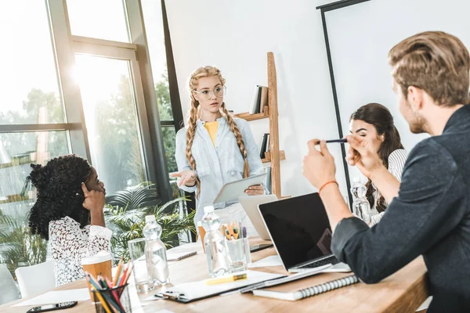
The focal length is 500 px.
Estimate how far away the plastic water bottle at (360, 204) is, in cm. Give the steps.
Edge pixels: (358, 178), (362, 220)
Real size ≈ 18.2 cm
Size in the image = √((362 − 358)² + (220 − 178)²) = 42 px
Distance = focal length × real size ÷ size in the image = 500 × 18.2 ÷ 42 = 216.7 cm
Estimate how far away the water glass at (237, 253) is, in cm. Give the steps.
Edge pixels: (234, 239), (239, 272)
Real size ≈ 11.1 cm
Size in the image = √((239 − 234)² + (272 − 239)²) = 33 px
Distance = focal length × real size ÷ size in the image = 500 × 11.1 ÷ 33 = 168.2 cm
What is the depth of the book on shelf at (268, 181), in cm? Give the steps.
Edge pixels: (268, 166), (268, 193)
Real size ≈ 23.2 cm
Size in the image = 193 − 166 = 27 px
Distance = focal length × real size ÷ size in the image = 500 × 23.2 ÷ 27 = 429.6 cm
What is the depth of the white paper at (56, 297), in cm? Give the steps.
Edge pixels: (14, 304), (90, 297)
Real size ≈ 26.1 cm
Size in the image = √((90 − 14)² + (304 − 297)²) = 76 px
Distance = focal length × real size ÷ size in the image = 500 × 26.1 ÷ 76 = 171.7 cm
